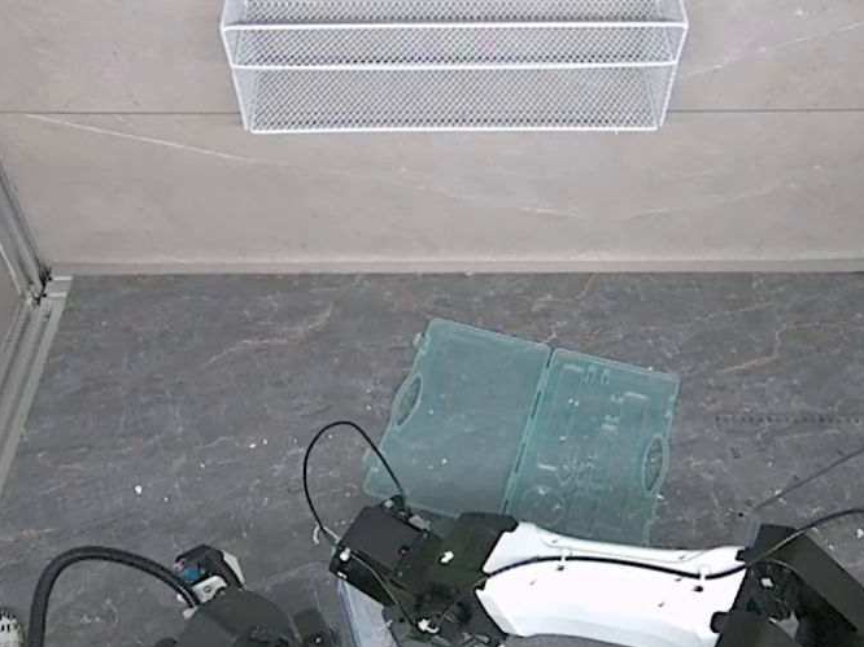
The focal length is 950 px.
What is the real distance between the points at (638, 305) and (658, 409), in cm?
16.6
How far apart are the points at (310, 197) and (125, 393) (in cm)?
32.7
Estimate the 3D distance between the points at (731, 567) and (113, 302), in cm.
90.3
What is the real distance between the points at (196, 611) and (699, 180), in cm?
82.5
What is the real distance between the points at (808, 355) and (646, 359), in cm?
20.0
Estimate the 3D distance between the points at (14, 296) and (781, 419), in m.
0.983
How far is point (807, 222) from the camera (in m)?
1.211
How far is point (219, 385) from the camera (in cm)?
111.9
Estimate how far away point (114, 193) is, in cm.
117.6
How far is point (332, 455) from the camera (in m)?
1.055
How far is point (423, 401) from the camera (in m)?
1.091
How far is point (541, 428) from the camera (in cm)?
107.0
